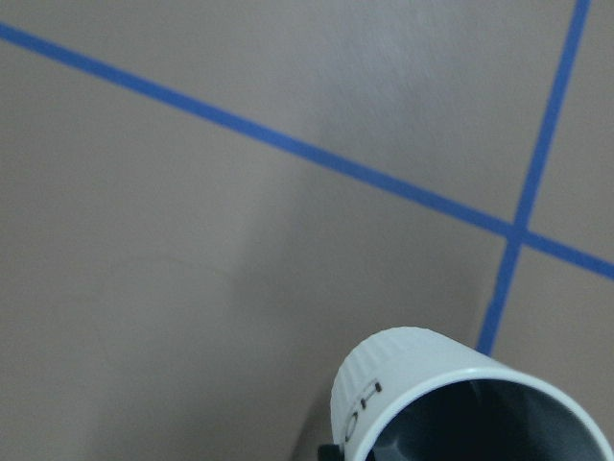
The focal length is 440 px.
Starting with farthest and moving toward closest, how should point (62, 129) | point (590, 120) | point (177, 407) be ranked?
point (590, 120)
point (62, 129)
point (177, 407)

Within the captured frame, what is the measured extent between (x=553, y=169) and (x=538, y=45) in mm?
89

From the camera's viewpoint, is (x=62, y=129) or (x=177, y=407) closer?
(x=177, y=407)

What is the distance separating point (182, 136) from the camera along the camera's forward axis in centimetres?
28.2

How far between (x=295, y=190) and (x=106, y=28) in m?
0.16

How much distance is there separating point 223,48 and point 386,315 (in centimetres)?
20.2

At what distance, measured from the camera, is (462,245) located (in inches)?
11.07

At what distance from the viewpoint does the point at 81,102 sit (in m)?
0.28

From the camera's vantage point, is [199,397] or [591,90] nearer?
[199,397]

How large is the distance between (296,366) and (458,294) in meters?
0.11

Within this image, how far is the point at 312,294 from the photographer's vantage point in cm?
27.1

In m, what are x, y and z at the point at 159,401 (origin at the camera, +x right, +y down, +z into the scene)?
(-0.086, 0.100, 0.257)

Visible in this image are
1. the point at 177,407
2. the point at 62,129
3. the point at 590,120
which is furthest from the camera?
the point at 590,120

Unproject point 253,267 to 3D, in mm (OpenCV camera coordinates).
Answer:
(-33, 24, 272)

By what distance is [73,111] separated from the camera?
28.1cm

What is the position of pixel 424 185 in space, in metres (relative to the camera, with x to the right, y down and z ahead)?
(0.075, -0.028, 0.286)

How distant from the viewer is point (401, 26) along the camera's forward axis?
0.30m

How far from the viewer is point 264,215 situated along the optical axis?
277 mm

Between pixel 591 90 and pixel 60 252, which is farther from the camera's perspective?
pixel 591 90

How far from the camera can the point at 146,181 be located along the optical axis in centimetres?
27.6

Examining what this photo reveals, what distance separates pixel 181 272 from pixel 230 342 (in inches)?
2.03

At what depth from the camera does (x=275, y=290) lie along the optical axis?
270 mm

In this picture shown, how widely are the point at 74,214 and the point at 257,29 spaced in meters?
0.17
